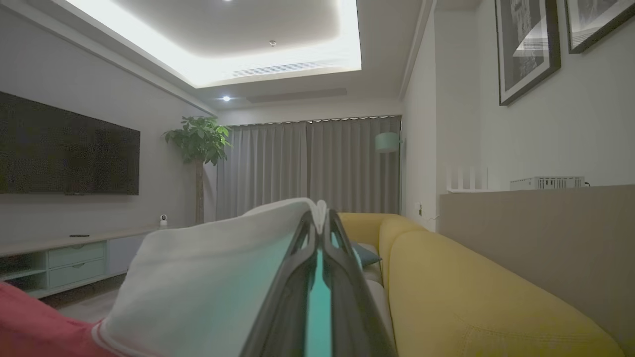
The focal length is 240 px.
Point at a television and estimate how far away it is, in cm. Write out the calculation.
Pixel: (70, 149)
Edges: (69, 195), (70, 111)
Size in the image = √((70 − 69)² + (195 − 111)²) = 84 px
Real size ≈ 73.3 cm
Distance = focal length × real size ÷ size in the image = 240 × 73.3 ÷ 84 = 209.4 cm
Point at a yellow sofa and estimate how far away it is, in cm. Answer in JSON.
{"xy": [471, 287], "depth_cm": 50.6}
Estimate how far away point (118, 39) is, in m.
2.31
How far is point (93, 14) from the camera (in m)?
2.07
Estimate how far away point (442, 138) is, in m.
1.64
